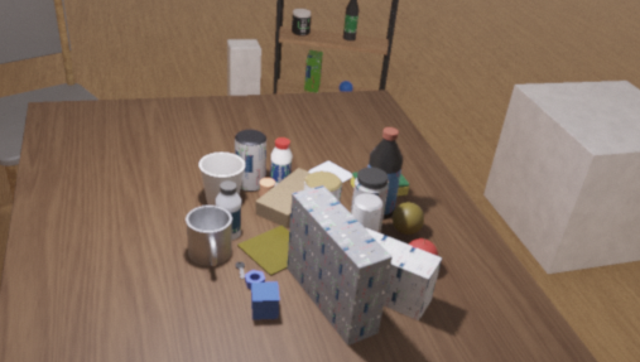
distance the cup at 220,168 to the box at 337,264 (cm) = 44.6
closer: the tile at 269,250 or the block at 264,300 = block
d(pixel 273,183, the block at 264,300) (cm) = 37.0
extra depth of the cup at 220,168 over the box at 337,264 (cm) = 34.3
pixel 350,326 vs pixel 446,256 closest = pixel 350,326
camera-to-pixel 369,334 distance (cm) = 106.9
depth of pixel 322,199 (cm) = 109.8
